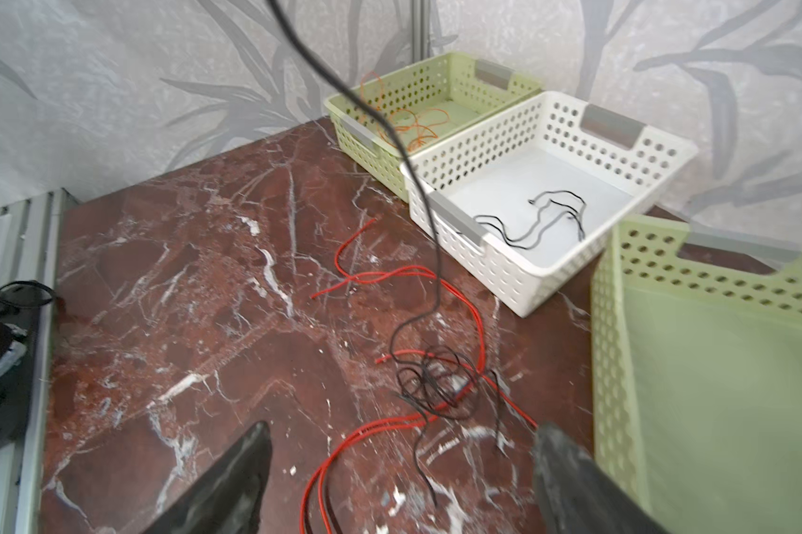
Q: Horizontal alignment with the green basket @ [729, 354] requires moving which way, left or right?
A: Right, I think.
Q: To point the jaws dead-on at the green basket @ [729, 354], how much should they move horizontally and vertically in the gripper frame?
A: Move 31.3 centimeters right and 12.6 centimeters down.
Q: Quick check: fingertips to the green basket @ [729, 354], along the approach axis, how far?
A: 16.2 centimeters along the approach axis.
